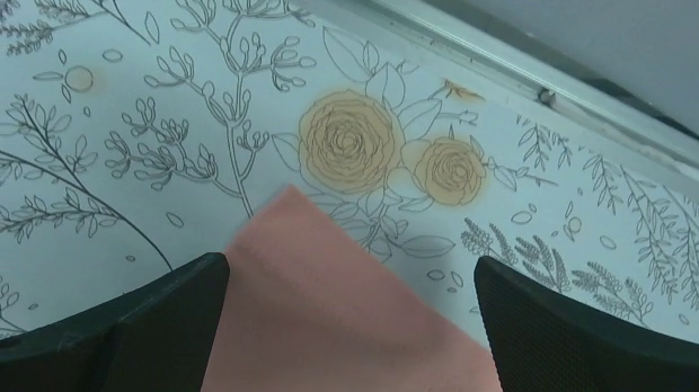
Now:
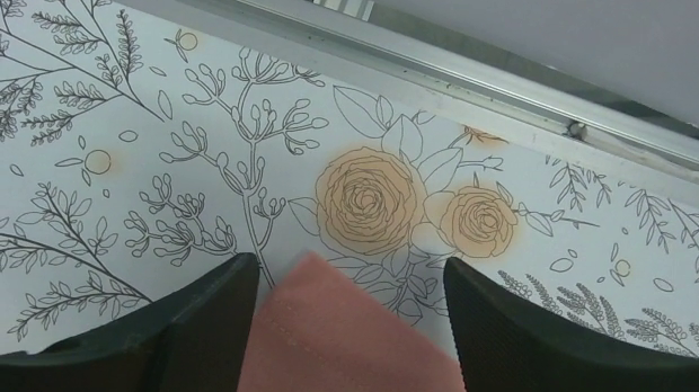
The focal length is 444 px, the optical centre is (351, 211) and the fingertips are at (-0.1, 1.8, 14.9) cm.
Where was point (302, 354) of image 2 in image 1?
[278, 282]
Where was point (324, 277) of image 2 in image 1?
[303, 212]
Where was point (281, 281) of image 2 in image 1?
[260, 211]
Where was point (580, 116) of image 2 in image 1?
[551, 84]
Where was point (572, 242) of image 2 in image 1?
[532, 198]
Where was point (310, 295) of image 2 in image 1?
[289, 227]
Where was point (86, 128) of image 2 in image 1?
[67, 43]
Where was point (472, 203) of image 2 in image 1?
[446, 153]
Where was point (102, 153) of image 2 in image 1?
[83, 70]
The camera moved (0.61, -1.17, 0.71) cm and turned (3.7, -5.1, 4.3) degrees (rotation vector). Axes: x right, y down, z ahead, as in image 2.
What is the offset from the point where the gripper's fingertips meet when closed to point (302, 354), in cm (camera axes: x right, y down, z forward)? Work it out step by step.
Match in image 1: (278, 282)
Lens distortion: small
With the camera's turn undone = (278, 282) rotated by (-3.7, 5.1, -4.3) degrees = (324, 315)
Parallax in y = 315 - 354 = -39 px
Pixels from centre = 315 - 211 = 104 px
Depth = (focal length * move down - pixels from centre * move ahead) / parallax = (444 * (-1.17) - 104 * 0.71) / (-39) = (-519.48 - 73.84) / (-39) = -593.32 / (-39) = 15.2 cm
Right of the camera = (x - centre x) * depth / focal length = (302 - 351) * 15.2 / 444 = -1.7 cm
Down from the camera = (y - centre y) * depth / focal length = (354 - 211) * 15.2 / 444 = 4.9 cm
Offset = (right, down, depth) - fingertips = (-1.7, 4.9, 15.2) - (-0.1, 1.8, 14.9) = (-1.6, 3.1, 0.3) cm
Between the fingers? no
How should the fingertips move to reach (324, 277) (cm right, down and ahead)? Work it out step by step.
Match in image 1: (303, 212)
Lens distortion: small
With the camera's turn undone = (303, 212) rotated by (-3.7, 5.1, -4.3) degrees = (344, 243)
Parallax in y = 243 - 277 = -34 px
Pixels from centre = 243 - 211 = 32 px
Depth = (focal length * move down - pixels from centre * move ahead) / parallax = (444 * (-1.17) - 32 * 0.71) / (-34) = (-519.48 - 22.72) / (-34) = -542.2 / (-34) = 15.9 cm
Right of the camera = (x - centre x) * depth / focal length = (324 - 351) * 15.9 / 444 = -1.0 cm
Down from the camera = (y - centre y) * depth / focal length = (277 - 211) * 15.9 / 444 = 2.4 cm
Offset = (right, down, depth) - fingertips = (-1.0, 2.4, 15.9) - (-0.1, 1.8, 14.9) = (-0.9, 0.6, 1.0) cm
Between the fingers? maybe
